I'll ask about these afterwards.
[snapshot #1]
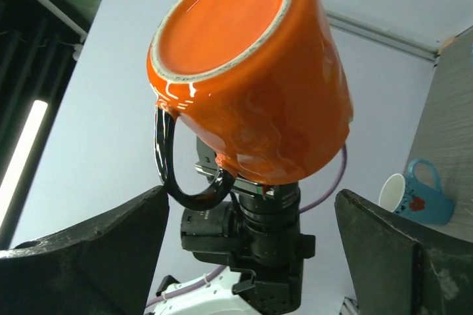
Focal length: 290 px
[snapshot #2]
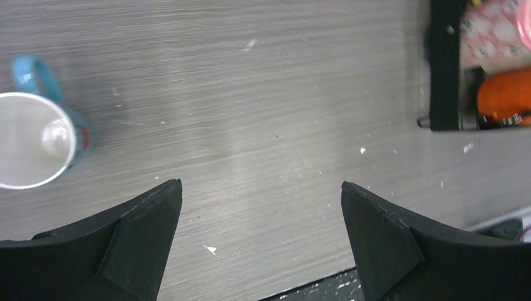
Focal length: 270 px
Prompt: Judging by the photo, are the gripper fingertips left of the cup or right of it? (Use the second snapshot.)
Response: Right.

